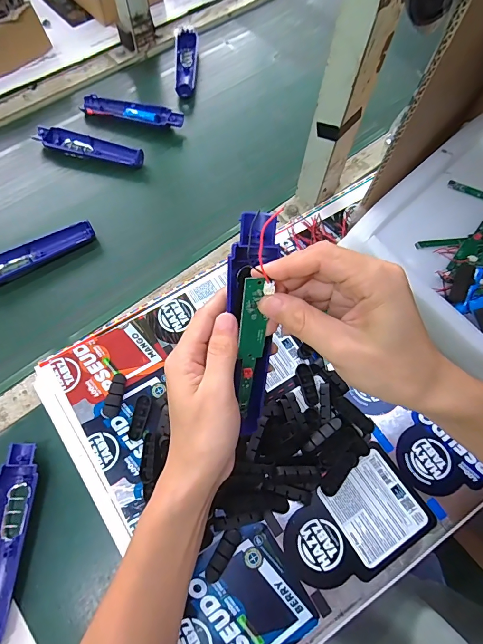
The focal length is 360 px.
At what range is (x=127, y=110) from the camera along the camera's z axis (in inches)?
23.19

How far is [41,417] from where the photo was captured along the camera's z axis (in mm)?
394

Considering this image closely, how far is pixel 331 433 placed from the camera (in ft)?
1.19

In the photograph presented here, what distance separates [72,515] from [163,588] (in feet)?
0.55

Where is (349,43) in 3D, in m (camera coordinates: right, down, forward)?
(0.099, -0.254, 0.342)

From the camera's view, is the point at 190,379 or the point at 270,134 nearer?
the point at 190,379

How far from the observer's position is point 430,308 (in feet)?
1.24

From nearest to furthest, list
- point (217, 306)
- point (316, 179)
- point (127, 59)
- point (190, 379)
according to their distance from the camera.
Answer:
point (190, 379), point (217, 306), point (316, 179), point (127, 59)

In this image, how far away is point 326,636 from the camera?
315 millimetres

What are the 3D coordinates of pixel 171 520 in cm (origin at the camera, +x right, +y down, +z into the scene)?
(-4.7, 13.4, 24.1)

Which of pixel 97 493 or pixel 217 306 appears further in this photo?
pixel 97 493

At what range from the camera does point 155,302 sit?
449 millimetres

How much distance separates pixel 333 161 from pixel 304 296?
0.900ft

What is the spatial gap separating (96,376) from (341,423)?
27.1 centimetres

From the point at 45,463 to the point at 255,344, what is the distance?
0.28 meters

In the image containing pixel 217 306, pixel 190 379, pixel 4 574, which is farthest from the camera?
pixel 4 574

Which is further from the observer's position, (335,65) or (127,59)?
(127,59)

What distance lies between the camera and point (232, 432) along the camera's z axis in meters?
0.25

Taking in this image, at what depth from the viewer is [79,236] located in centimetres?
49.3

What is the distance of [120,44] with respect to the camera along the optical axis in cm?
65.8

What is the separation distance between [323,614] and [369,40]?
20.22 inches

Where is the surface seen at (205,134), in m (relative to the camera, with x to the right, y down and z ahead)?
(-0.059, -0.308, 0.609)

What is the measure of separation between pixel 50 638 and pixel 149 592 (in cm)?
17.5
